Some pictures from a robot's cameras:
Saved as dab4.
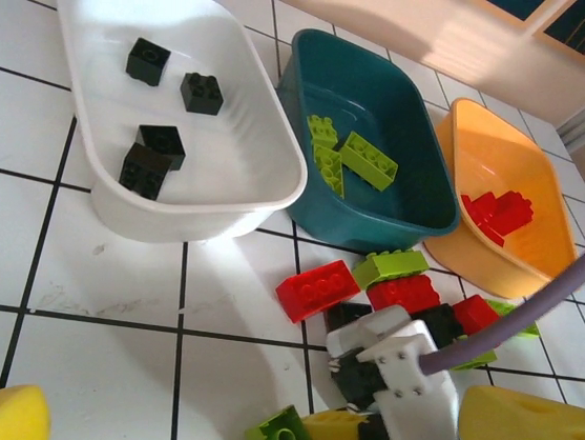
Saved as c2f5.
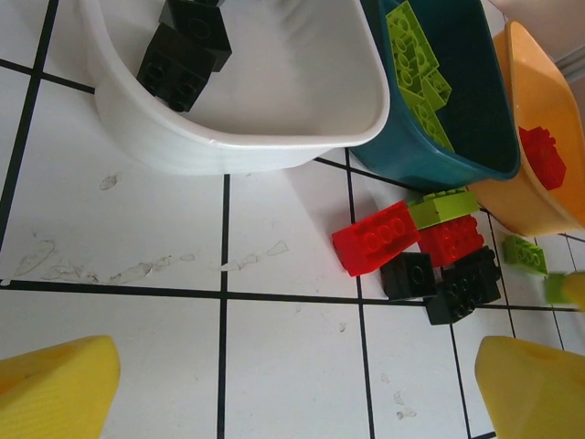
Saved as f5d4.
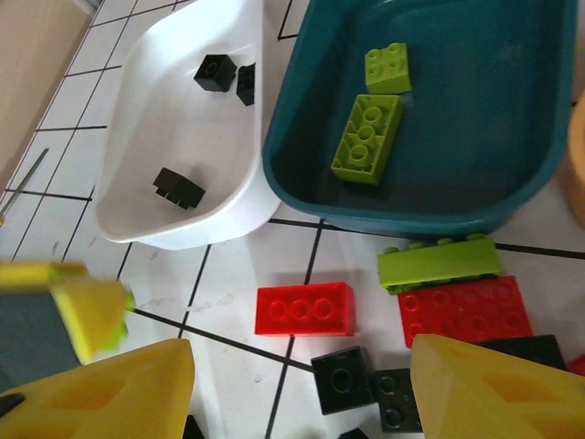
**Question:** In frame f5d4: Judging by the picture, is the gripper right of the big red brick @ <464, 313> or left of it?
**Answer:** left

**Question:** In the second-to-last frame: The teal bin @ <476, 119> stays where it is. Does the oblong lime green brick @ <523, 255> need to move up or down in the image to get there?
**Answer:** up

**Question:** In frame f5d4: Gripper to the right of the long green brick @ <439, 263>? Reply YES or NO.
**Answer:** NO

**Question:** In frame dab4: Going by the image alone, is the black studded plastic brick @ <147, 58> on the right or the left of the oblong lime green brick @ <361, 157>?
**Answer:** left

